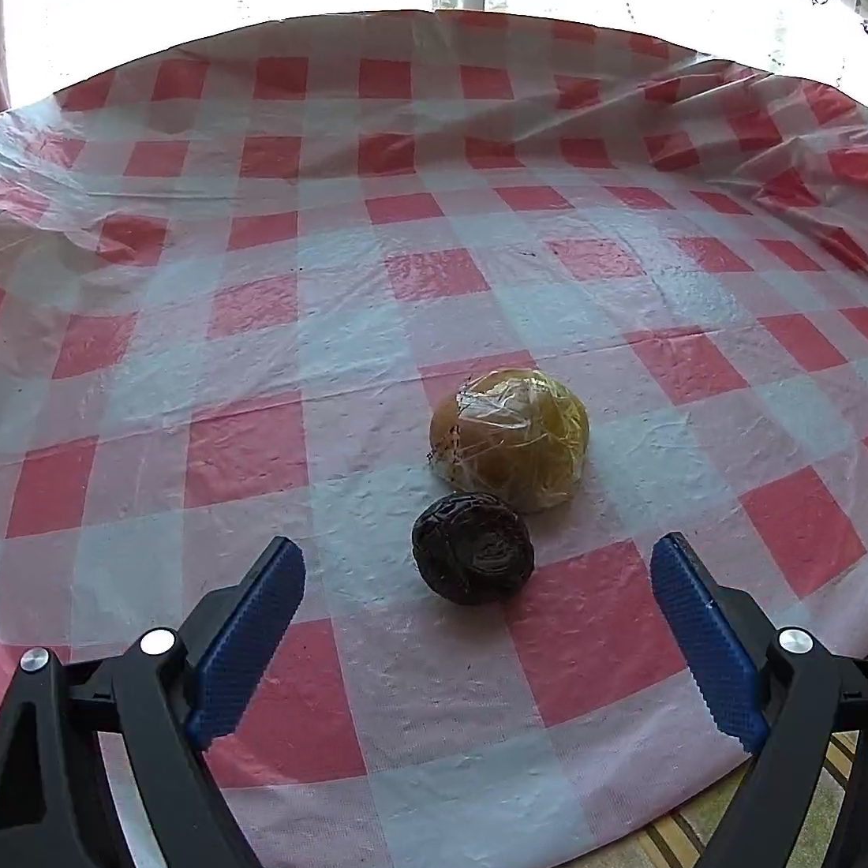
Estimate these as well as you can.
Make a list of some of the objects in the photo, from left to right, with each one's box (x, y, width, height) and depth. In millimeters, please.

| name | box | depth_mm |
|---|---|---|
| dark brown dried mushroom | [412, 493, 122, 112] | 148 |
| plastic-wrapped yellow bun | [429, 369, 160, 143] | 171 |

